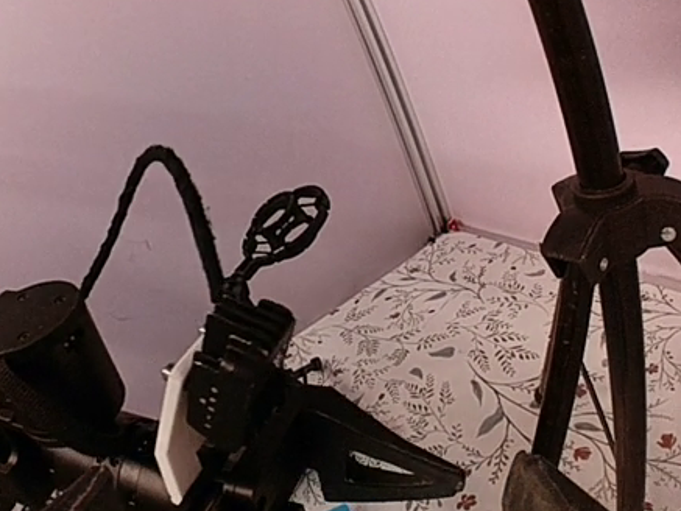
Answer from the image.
[request] I'd like the distance from the camera to the surface at x=592, y=179.
A: 18.2 cm
B: 39.6 cm
C: 8.4 cm
[reply] A
[request] Guess how far the surface at x=285, y=469 is from the lens.
A: 13.0 cm
B: 21.6 cm
[reply] B
[request] For my depth test, please say which of the surface at x=371, y=482 and the surface at x=58, y=379 is the farther object.
A: the surface at x=58, y=379
B: the surface at x=371, y=482
[reply] B
[request] How far into the scene is the surface at x=379, y=84, counting from the camera?
A: 80.9 cm
B: 38.2 cm
[reply] A
[request] Which of the surface at x=41, y=382 and the surface at x=510, y=401 is at the greater distance from the camera?
A: the surface at x=510, y=401
B: the surface at x=41, y=382
[reply] A
